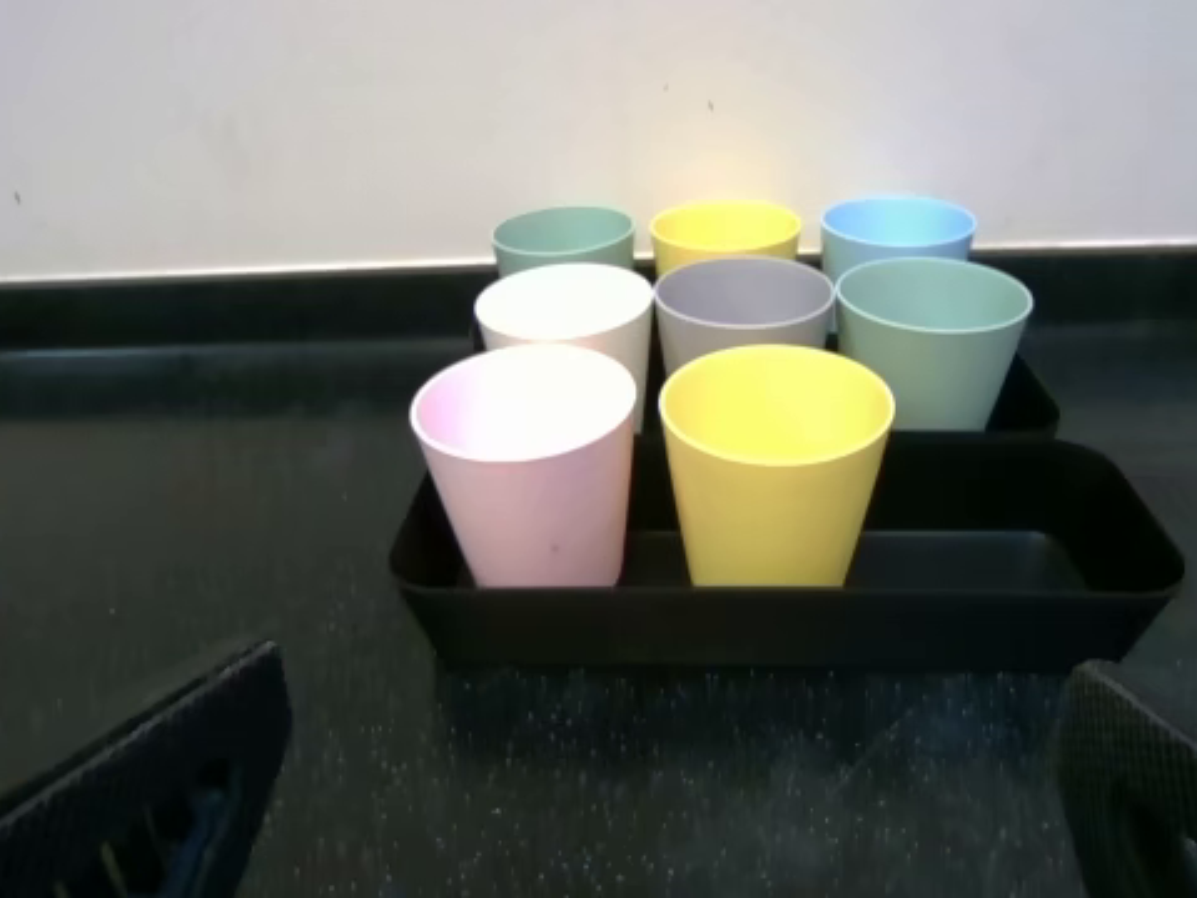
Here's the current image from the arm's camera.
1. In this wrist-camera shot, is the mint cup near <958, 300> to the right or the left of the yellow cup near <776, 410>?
Right.
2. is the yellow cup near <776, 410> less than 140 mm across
Yes.
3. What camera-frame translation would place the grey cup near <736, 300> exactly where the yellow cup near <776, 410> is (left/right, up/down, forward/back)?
4 mm to the right; 52 mm down; 71 mm back.
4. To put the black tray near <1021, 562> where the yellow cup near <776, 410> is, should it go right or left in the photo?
Left.
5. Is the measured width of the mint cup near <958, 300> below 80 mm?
Yes.
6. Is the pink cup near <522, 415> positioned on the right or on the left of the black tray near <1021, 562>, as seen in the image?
Left.
